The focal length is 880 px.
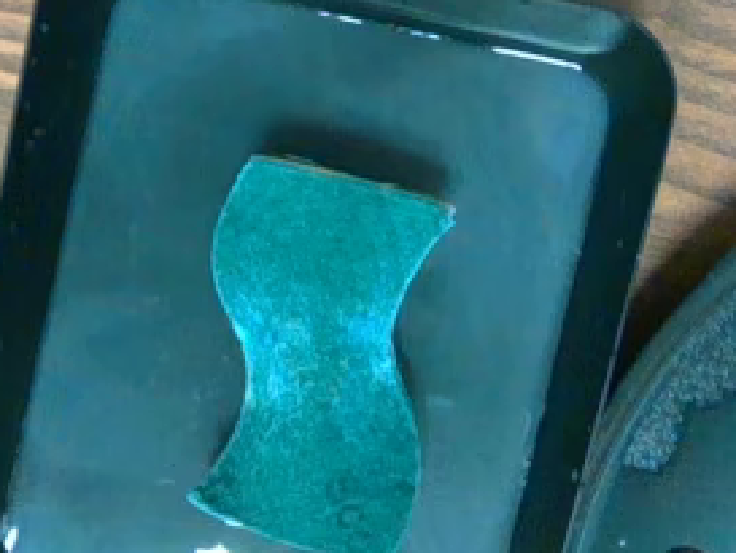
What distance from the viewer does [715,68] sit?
292 mm

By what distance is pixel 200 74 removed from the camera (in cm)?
29.0

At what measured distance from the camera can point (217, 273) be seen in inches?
10.54

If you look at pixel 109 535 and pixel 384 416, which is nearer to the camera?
pixel 384 416

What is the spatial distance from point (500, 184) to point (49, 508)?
0.189 m

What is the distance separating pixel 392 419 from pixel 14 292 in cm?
12.4

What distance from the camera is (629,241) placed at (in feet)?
0.886

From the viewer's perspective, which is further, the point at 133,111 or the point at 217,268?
the point at 133,111

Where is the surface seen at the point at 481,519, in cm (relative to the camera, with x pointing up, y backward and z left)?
(-8.2, -29.7, -3.8)

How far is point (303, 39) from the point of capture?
28.9cm

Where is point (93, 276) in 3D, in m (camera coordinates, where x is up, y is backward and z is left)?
(0.000, -0.293, 0.093)

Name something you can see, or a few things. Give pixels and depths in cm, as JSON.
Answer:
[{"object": "green sponge", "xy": [322, 395], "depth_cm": 26.9}]

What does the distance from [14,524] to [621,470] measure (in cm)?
20.7

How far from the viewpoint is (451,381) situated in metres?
0.295

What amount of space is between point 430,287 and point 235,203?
7.2cm

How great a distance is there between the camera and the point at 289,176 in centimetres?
26.1

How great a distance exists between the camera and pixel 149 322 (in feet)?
0.963
